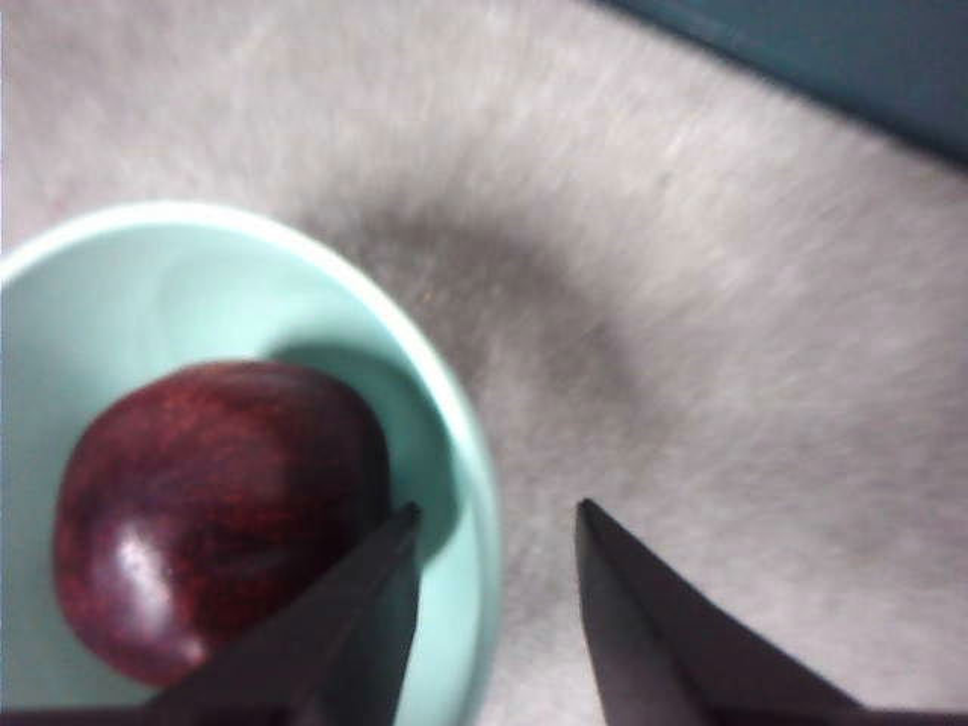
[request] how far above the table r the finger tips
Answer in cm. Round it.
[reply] 3cm
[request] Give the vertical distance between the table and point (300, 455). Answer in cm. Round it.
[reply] 5cm
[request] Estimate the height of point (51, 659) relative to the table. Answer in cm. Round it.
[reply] 4cm
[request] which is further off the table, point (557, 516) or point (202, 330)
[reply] point (202, 330)
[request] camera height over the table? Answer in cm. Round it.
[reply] 15cm
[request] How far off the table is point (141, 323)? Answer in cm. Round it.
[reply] 3cm
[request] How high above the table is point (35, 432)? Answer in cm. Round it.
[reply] 3cm
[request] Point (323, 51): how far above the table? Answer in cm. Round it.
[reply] 0cm
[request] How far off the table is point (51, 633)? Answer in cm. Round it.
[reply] 4cm
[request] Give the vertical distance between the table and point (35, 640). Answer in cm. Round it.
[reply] 4cm
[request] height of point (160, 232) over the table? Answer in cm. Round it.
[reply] 4cm
